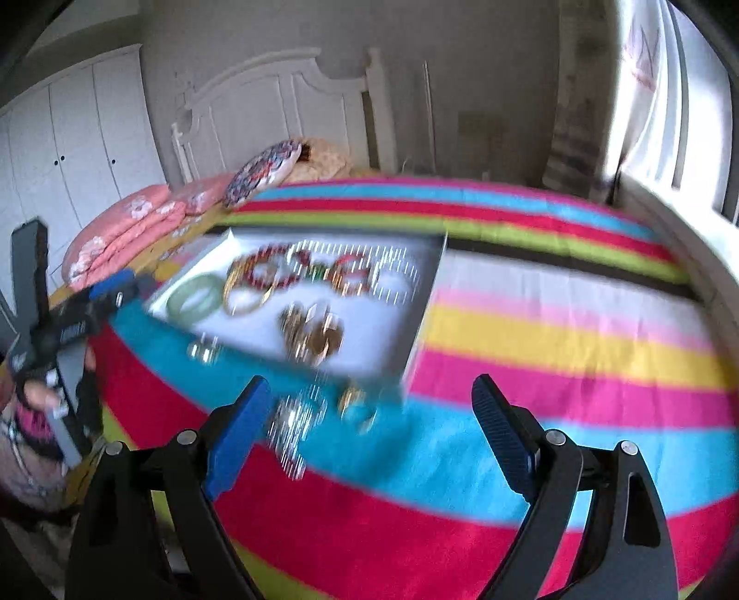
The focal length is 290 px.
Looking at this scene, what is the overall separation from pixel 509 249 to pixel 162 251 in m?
1.151

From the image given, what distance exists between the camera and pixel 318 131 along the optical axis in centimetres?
109.2

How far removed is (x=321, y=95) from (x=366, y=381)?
1264mm

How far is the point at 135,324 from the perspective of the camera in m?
0.275

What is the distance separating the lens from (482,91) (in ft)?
2.506

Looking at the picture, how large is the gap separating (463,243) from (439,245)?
5.6cm

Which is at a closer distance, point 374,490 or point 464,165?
point 374,490

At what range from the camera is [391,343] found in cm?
20.4

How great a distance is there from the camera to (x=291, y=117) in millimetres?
1078

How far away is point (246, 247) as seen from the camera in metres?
0.355

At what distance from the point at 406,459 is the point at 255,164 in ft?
3.840

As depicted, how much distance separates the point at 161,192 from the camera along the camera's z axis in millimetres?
1011

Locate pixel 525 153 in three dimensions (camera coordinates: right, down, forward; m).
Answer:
(0.580, -0.573, 0.854)

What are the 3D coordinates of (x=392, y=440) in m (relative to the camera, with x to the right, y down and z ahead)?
(0.012, 0.077, 0.151)

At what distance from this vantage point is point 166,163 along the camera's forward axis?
159.4cm

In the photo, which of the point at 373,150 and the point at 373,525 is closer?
the point at 373,525

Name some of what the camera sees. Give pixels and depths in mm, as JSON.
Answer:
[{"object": "box", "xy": [410, 258], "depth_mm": 281}]

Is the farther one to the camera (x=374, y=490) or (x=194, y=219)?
(x=194, y=219)
